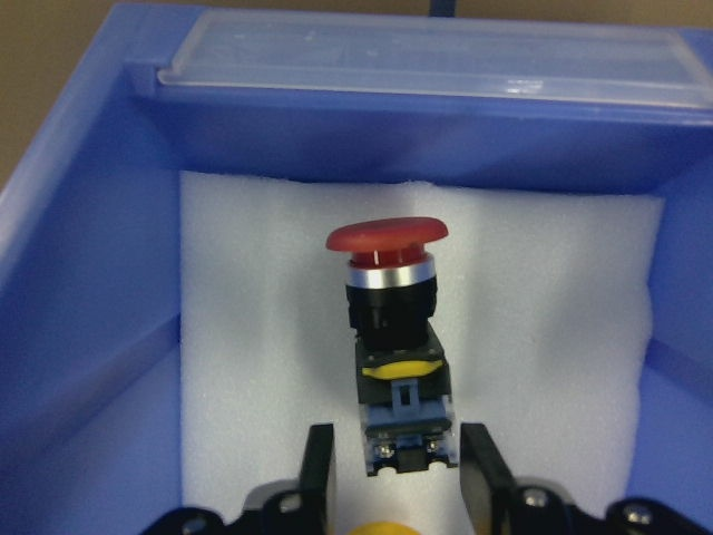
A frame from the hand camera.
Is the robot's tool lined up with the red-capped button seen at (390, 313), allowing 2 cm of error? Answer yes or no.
No
